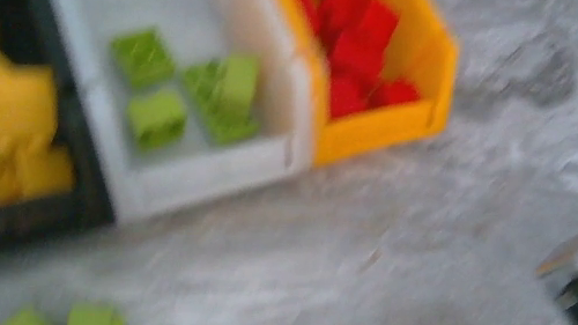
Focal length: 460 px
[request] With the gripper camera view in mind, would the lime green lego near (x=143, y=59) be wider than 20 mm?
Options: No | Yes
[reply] Yes
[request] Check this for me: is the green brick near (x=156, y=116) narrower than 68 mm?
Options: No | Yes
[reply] Yes
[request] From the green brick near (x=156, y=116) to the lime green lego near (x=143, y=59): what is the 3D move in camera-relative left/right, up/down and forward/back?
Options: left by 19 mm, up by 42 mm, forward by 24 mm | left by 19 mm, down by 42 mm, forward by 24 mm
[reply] left by 19 mm, up by 42 mm, forward by 24 mm
